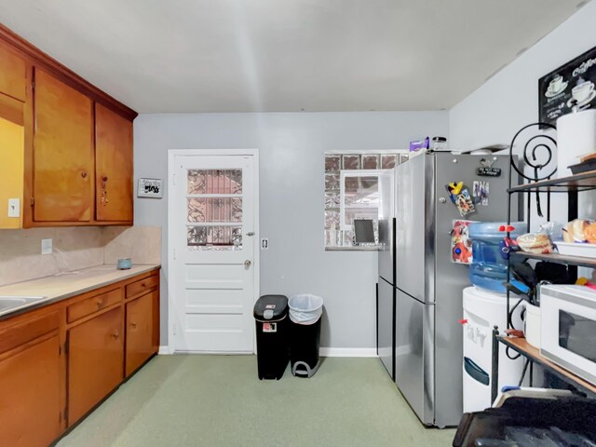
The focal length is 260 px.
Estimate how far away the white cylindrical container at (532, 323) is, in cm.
122.7
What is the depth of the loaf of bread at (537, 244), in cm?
118.8
